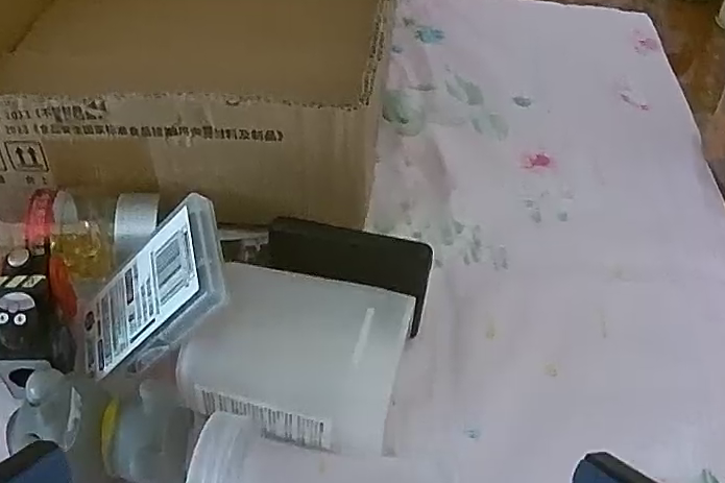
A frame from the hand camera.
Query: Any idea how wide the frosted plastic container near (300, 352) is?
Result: around 0.079 metres
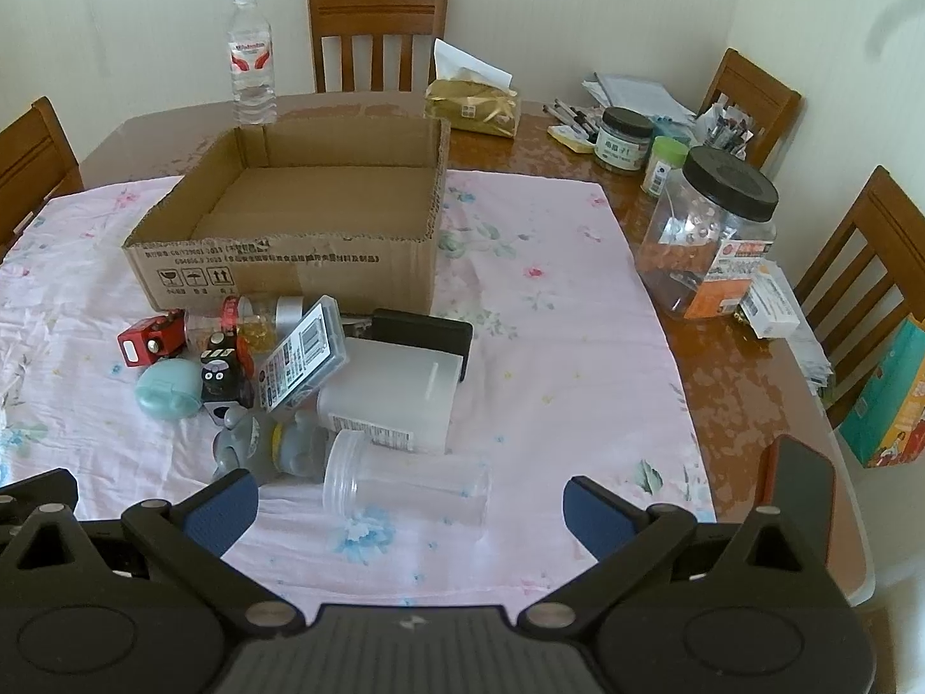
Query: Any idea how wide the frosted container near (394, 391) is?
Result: around 0.078 metres
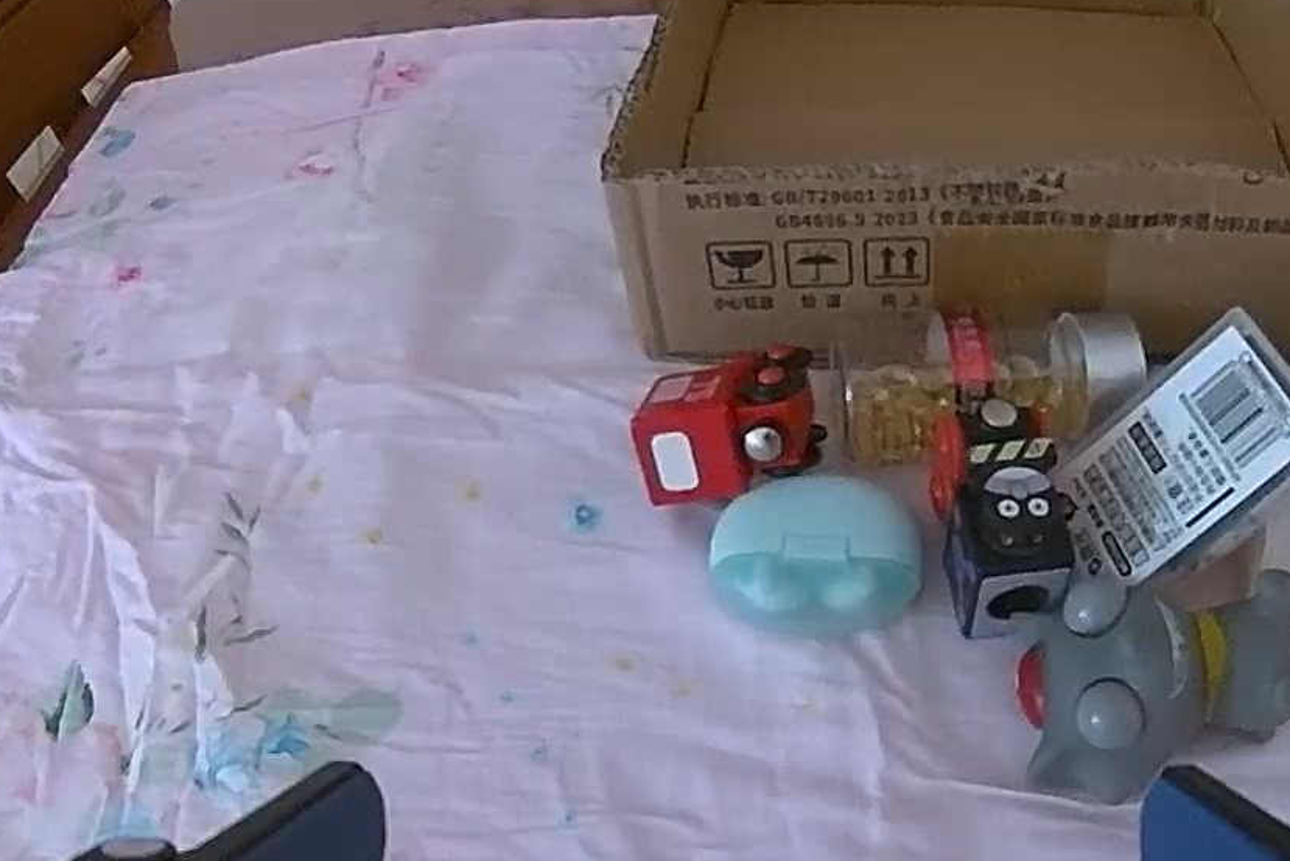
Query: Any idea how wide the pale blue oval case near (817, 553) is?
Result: around 0.058 metres
